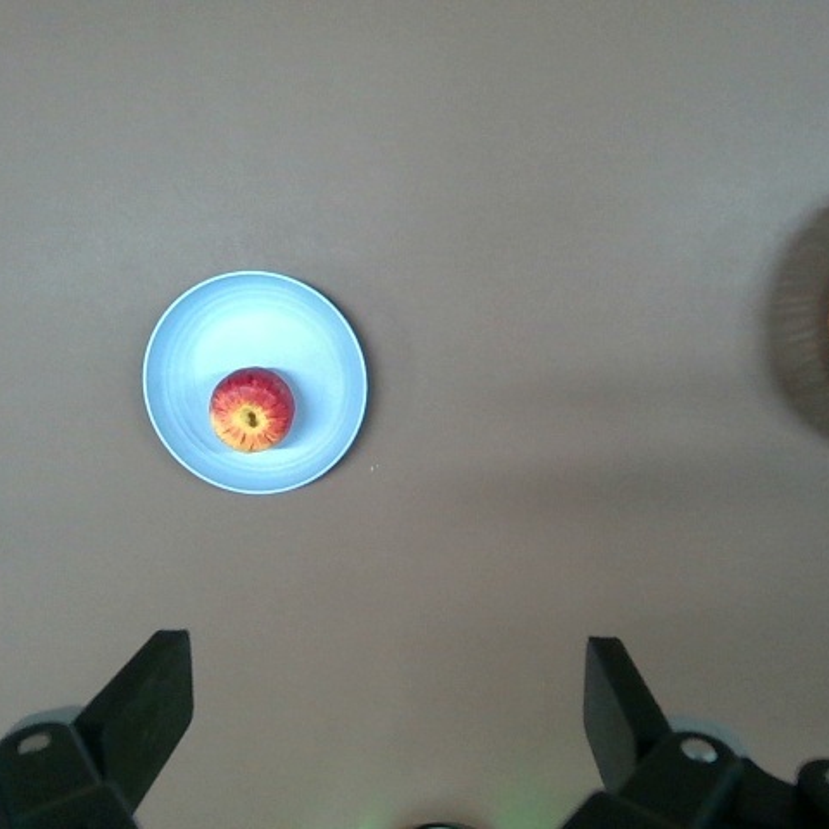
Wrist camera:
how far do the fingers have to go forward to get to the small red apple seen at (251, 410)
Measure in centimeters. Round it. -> Around 40 centimeters to go.
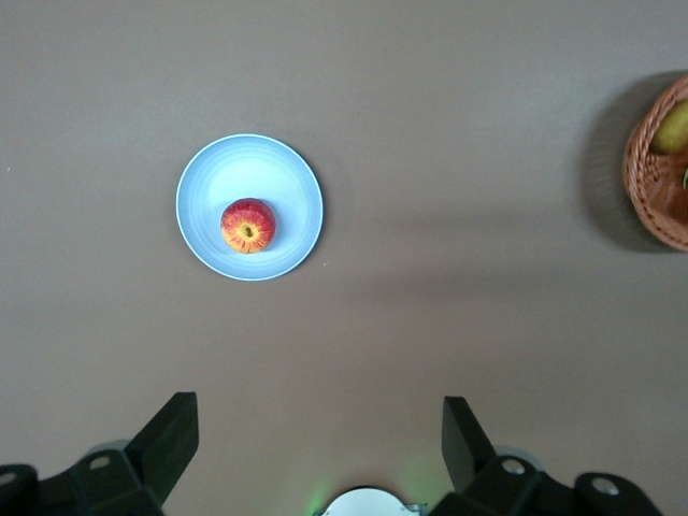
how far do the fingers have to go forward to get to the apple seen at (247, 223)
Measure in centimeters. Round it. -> Around 37 centimeters to go.
